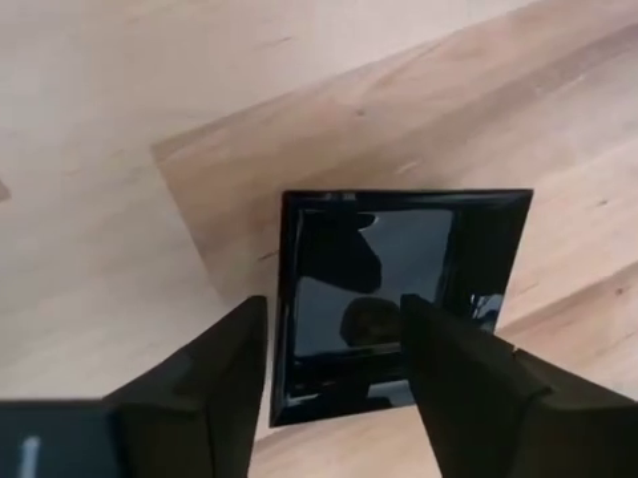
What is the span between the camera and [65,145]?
8.1 cm

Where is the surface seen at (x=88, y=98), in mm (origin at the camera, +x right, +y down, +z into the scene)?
(-44, -27, 79)

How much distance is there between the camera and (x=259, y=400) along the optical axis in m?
0.094

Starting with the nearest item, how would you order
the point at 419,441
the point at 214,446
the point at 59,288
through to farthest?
1. the point at 214,446
2. the point at 59,288
3. the point at 419,441

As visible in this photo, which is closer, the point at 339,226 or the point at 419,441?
the point at 339,226

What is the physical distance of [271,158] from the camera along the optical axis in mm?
96

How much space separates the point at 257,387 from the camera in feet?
0.298

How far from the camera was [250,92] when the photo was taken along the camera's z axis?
89mm

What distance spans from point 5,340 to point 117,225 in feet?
0.121

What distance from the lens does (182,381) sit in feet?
0.203

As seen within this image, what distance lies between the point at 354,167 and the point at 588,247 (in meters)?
0.090

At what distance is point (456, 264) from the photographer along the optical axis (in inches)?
4.12

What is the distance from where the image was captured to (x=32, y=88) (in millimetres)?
75

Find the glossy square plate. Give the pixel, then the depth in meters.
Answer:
[402, 287], 0.103 meters

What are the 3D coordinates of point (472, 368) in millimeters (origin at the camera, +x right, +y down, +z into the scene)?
(25, 21, 71)

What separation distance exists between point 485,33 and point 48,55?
0.092 meters

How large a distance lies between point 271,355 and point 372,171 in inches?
2.11
